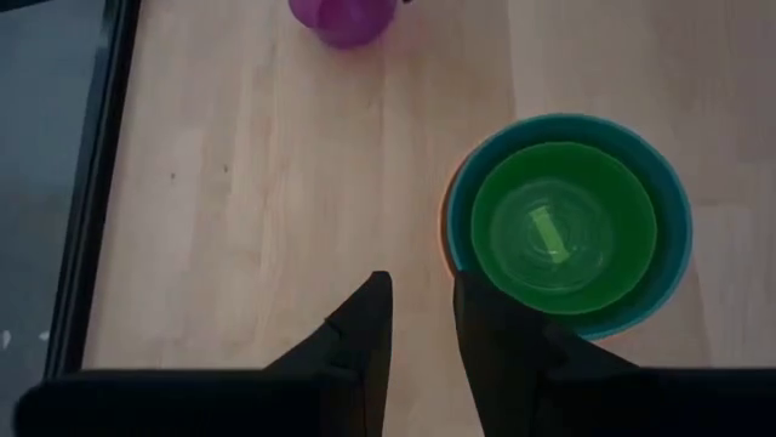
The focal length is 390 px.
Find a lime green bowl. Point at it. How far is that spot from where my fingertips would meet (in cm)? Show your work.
Where the fingertips would meet: at (427, 291), depth: about 11.0 cm
Lime green bowl: at (564, 225), depth: about 29.8 cm
Ahead = object depth - fingertip depth = 29.8 - 11.0 = 18.8 cm
Right of the fingertips: about 12.2 cm
Down from the fingertips: about -1.7 cm
Straight-line distance = sqrt(ahead^2 + right^2 + down^2) = sqrt(18.8^2 + 12.2^2 + (-1.7)^2) = 22.5 cm
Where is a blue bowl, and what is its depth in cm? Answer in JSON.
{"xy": [591, 131], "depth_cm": 26.9}
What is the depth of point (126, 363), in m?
0.41
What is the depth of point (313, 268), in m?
0.38
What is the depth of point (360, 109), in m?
0.41
